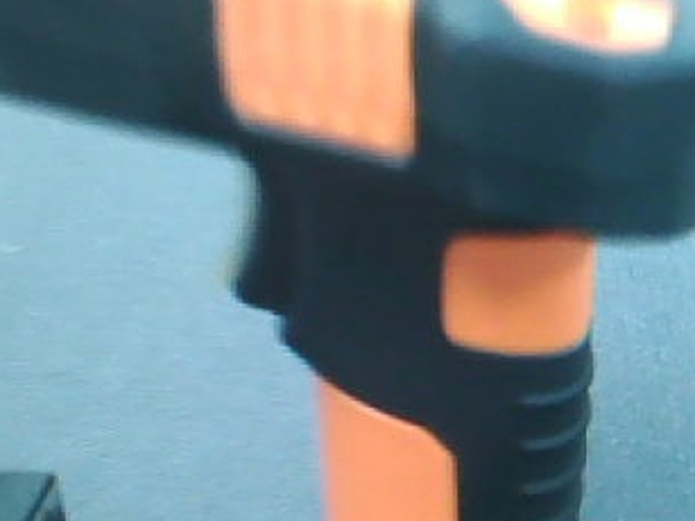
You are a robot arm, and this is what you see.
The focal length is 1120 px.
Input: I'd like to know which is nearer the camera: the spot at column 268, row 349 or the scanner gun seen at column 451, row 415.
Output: Should be the scanner gun seen at column 451, row 415.
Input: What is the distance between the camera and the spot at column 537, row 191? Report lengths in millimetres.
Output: Maybe 136mm.
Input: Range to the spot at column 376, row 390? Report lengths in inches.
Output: Maybe 6.7in.
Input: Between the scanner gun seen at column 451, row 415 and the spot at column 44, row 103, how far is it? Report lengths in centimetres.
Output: Approximately 7.5cm.
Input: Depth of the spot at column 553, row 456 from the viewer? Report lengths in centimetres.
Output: That's 17.7cm.
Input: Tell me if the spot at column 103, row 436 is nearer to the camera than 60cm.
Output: yes
